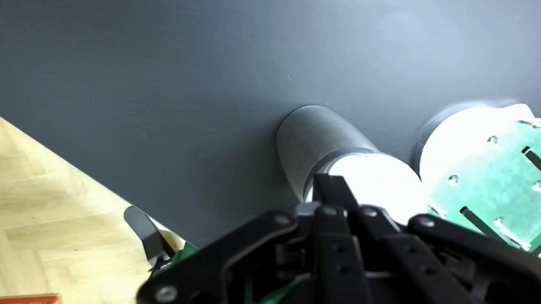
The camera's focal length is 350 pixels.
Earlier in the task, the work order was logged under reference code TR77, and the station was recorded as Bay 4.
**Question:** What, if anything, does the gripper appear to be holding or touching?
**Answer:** The gripper is positioned over a grey cylindrical object with a white end, although it is not clear whether it is touching it.

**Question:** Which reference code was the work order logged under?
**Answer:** The work order was logged under reference code TR77.

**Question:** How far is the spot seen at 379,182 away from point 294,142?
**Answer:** Roughly 5.7 inches.

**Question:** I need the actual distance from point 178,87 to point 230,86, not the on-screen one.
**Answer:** Roughly 2.6 inches.

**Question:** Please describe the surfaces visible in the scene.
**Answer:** There is a plain dark grey surface, with a light wood-patterned floor visible beyond its edge.

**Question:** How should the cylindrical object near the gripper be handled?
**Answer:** It should be gripped gently and evenly around its curved sides, with care taken to prevent it from tipping or rolling.

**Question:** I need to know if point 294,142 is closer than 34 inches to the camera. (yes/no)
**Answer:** Yes.

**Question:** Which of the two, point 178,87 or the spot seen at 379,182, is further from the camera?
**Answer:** Point 178,87.

